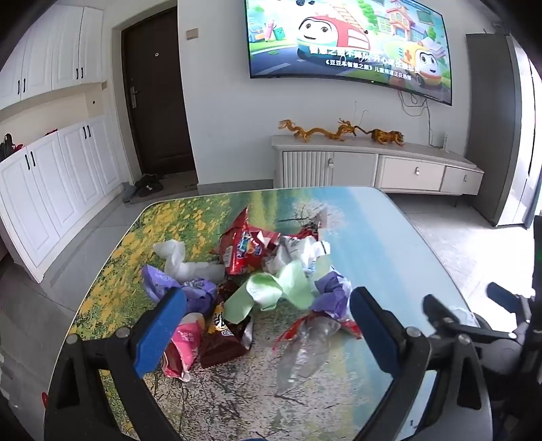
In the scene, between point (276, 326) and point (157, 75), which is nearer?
point (276, 326)

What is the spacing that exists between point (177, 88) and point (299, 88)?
1.204 meters

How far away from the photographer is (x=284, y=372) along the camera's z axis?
6.22 inches

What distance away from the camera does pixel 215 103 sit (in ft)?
3.682

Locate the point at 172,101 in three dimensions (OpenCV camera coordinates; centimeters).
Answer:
(-91.3, -120.6, 155.3)

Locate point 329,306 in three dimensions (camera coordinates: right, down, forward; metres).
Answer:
(0.056, 0.073, 0.178)

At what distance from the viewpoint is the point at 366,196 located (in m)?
0.413

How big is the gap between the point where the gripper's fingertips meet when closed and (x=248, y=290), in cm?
5.7

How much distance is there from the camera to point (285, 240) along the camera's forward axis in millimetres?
250

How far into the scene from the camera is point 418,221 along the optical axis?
3.640 feet

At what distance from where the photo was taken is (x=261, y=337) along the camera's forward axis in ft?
0.627

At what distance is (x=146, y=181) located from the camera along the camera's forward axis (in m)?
1.742

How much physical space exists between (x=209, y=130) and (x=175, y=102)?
31.35 inches

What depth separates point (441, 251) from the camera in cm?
88.0

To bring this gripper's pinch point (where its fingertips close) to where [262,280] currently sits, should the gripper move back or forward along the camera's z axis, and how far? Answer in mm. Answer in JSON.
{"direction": "forward", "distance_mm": 61}

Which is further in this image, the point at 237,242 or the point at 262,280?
the point at 237,242

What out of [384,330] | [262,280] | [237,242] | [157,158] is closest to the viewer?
[384,330]

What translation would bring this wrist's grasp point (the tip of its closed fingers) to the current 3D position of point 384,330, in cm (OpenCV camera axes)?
(4.5, 0.5, -6.6)

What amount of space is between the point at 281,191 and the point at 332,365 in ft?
1.184

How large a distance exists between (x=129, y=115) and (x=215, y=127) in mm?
1322

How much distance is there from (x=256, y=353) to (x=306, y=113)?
4.294ft

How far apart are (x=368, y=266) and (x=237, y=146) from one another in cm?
123.9

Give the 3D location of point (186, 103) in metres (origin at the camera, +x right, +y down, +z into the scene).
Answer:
(-0.543, -0.820, 1.118)

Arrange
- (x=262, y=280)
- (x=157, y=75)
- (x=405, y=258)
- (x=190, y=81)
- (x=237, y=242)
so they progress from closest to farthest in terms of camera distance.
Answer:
(x=262, y=280) < (x=237, y=242) < (x=405, y=258) < (x=190, y=81) < (x=157, y=75)

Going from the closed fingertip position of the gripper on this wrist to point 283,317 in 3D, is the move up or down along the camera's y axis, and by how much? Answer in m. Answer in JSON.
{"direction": "down", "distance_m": 0.061}

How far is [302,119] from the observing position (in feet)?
3.842

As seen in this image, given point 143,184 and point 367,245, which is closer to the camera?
point 367,245
